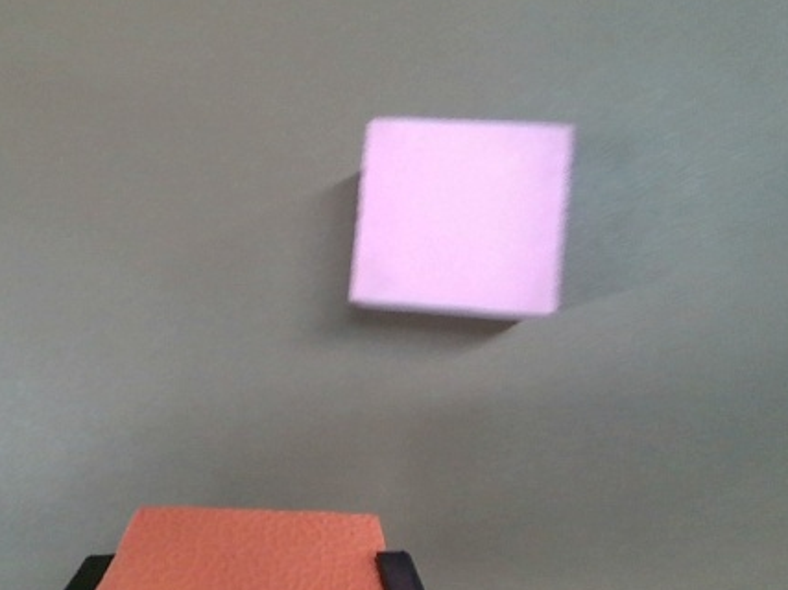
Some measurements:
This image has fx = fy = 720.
Is the breadth of the purple block at (x=462, y=209) smaller than 10 cm?
Yes
Along the viewing direction, how far away is the purple block at (x=462, y=209)? Measure in centimetres. Reply in plain English.
22.4 cm.
